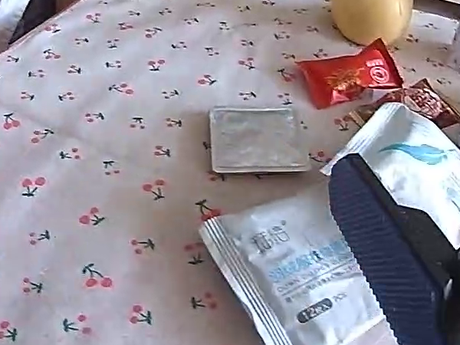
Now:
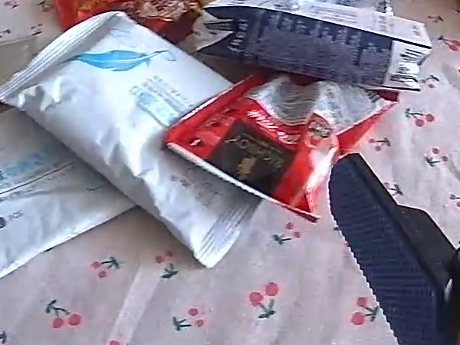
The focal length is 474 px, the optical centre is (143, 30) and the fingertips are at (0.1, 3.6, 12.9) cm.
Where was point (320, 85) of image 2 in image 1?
out of view
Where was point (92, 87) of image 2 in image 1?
[416, 177]
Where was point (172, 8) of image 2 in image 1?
[432, 106]
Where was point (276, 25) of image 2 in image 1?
out of view
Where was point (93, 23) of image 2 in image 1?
[388, 112]
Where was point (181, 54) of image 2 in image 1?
out of view
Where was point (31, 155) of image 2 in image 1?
[339, 235]
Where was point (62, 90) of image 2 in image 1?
[394, 178]
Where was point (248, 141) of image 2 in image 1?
out of view
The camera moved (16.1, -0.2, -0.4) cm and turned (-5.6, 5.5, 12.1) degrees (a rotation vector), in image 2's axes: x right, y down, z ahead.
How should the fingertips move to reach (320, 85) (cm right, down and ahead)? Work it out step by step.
In image 1: out of view, so can't triangulate
Depth ~ 23.0 cm
Right of the camera ~ 9.1 cm
Down from the camera ~ 2.8 cm
Offset = (right, down, depth) - fingertips = (9.1, 2.8, 23.0) - (0.1, 3.6, 12.9) = (9.0, -0.8, 10.1) cm
Is that point where the fingertips would close? no
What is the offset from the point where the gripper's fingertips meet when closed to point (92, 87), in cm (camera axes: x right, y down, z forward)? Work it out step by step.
In image 1: (416, 177)
Lens distortion: too large to triangulate
Depth ~ 23.5 cm
Right of the camera = (x - centre x) * depth / focal length = (92 - 143) * 23.5 / 474 = -2.5 cm
Down from the camera = (y - centre y) * depth / focal length = (87 - 30) * 23.5 / 474 = 2.8 cm
Offset = (right, down, depth) - fingertips = (-2.5, 2.8, 23.5) - (0.1, 3.6, 12.9) = (-2.6, -0.8, 10.6) cm
Is that point where the fingertips would close? no
